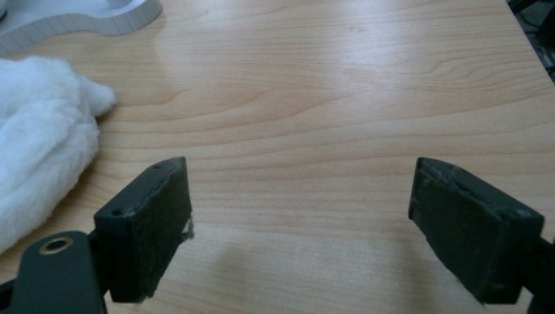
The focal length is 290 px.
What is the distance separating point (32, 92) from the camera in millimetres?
141

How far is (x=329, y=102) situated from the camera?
157 mm

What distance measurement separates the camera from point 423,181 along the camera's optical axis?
8.4cm

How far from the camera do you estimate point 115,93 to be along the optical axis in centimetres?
18.6

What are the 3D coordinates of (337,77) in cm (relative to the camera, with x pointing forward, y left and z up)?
(16.8, -3.6, 4.7)

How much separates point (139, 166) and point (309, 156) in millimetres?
88

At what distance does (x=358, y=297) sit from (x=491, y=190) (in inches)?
2.26

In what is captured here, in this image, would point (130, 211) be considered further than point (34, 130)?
No

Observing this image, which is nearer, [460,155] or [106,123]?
[460,155]

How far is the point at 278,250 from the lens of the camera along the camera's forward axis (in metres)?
0.113

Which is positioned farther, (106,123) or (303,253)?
(106,123)

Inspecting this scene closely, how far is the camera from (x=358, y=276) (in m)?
0.104

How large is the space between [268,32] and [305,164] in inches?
4.70

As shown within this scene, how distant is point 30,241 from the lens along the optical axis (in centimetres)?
12.8

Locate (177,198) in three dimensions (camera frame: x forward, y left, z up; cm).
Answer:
(8.2, 2.9, -1.2)

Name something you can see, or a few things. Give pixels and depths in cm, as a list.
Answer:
- fluffy white pouch (39, 143): 12.2 cm

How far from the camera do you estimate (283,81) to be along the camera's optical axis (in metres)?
0.172

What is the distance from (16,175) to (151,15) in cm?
18.0
